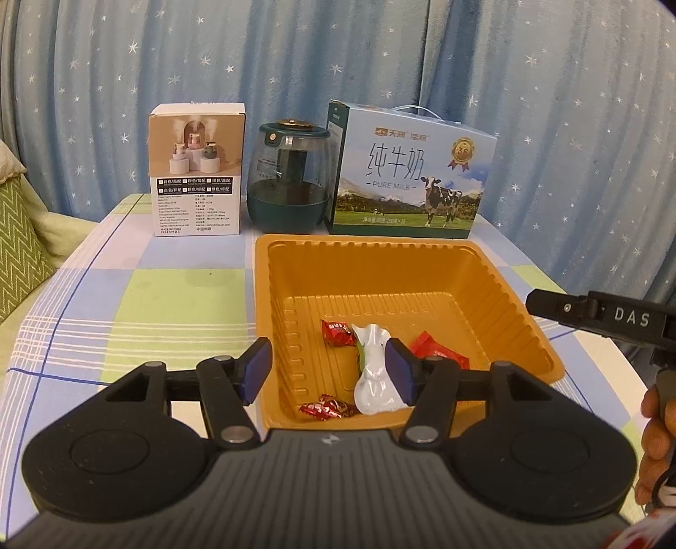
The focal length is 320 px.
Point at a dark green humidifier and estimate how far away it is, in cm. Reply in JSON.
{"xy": [290, 186], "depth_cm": 42.9}
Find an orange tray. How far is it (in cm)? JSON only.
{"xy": [409, 286], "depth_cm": 38.0}
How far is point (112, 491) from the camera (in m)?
0.035
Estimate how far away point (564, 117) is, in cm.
57.1
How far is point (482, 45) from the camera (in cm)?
49.3
